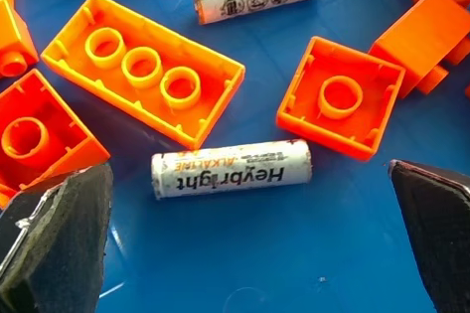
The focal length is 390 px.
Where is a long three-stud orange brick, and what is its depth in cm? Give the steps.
Position in the image: (142, 68)
Opposite edges: (68, 22), (222, 110)
Size in pixels = sqrt((222 - 68)^2 + (110 - 22)^2) = 177 px
Actual size ≈ 6.1 cm
Distance = focal length * actual size / size in pixels = 390 * 6.1 / 177 = 13.4 cm
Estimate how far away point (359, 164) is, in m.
0.128
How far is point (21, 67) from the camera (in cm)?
13.6
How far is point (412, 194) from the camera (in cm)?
8.7
